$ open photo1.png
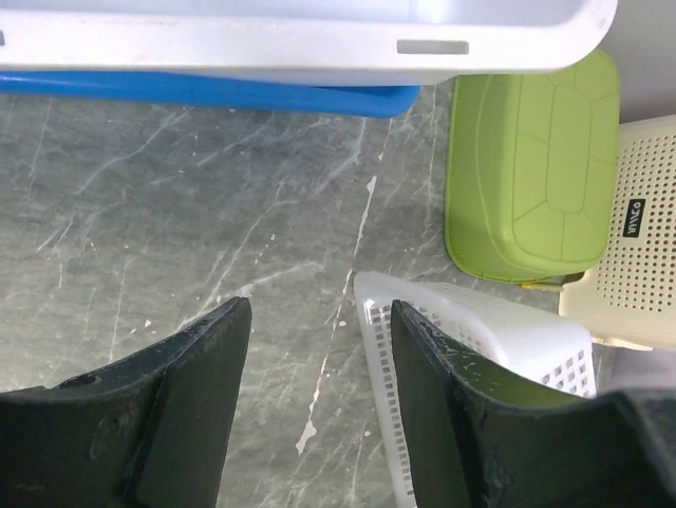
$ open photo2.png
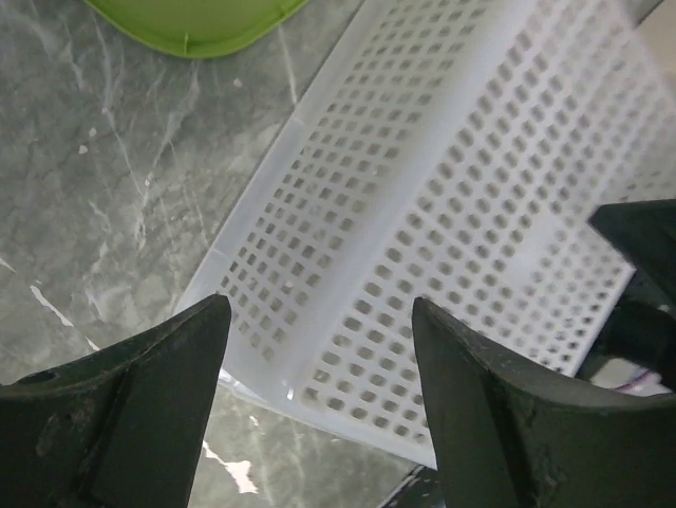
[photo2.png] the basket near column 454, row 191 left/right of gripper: Right
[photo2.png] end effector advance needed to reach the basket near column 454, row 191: 0.075 m
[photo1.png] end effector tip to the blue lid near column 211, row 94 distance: 0.201 m
